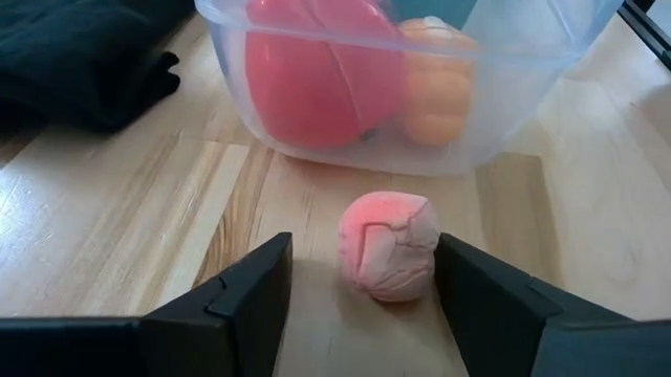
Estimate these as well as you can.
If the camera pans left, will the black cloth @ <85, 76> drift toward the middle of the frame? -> yes
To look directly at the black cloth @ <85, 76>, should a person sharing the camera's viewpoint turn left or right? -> left
